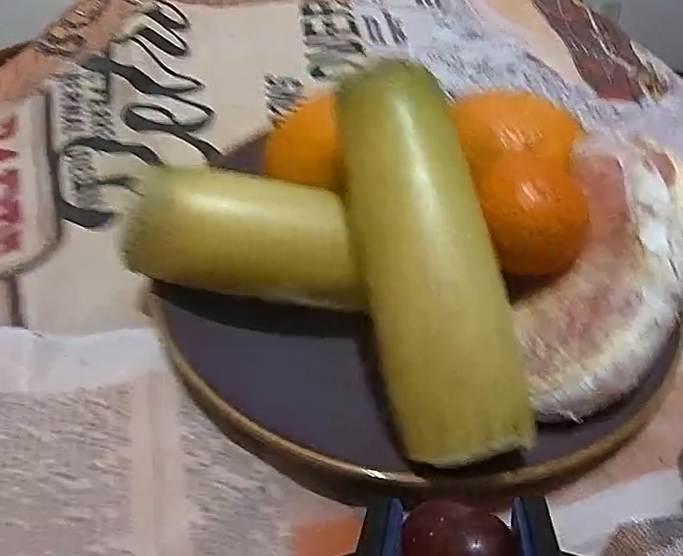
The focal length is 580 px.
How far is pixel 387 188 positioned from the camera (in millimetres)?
147

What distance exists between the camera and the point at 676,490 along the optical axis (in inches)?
5.71

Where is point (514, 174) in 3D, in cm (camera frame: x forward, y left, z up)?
(15.9, -4.9, 3.1)

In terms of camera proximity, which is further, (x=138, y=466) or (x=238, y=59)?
(x=238, y=59)

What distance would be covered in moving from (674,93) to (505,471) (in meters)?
0.41

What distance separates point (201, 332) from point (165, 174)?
0.164 ft

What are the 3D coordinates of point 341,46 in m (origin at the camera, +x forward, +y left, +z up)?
(0.389, 0.006, 0.164)

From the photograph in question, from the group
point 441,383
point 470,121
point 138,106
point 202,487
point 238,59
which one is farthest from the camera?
point 238,59

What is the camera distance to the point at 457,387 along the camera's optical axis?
0.417ft

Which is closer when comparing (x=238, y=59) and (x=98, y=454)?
(x=98, y=454)

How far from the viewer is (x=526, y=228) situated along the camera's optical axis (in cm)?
15.4

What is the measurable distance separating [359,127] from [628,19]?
6.137 feet

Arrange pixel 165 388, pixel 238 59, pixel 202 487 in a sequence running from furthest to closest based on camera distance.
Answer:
pixel 238 59 → pixel 165 388 → pixel 202 487

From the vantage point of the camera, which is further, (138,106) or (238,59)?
(238,59)

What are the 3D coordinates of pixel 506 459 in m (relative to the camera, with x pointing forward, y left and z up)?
(0.140, -0.042, -0.047)

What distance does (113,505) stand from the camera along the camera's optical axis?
0.14 m

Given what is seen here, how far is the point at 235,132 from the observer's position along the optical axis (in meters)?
0.30

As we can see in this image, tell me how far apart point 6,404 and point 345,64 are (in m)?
0.30

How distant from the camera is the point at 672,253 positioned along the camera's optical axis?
0.492ft

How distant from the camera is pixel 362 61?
0.38 meters

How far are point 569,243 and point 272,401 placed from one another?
0.10 m

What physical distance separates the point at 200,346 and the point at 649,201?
0.14m

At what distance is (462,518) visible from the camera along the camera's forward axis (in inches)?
4.15
